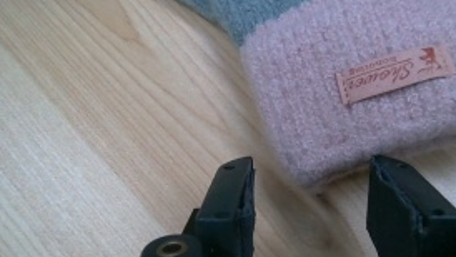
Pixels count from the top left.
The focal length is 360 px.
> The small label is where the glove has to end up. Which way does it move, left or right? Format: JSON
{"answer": "right"}
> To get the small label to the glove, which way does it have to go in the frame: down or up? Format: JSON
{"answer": "up"}
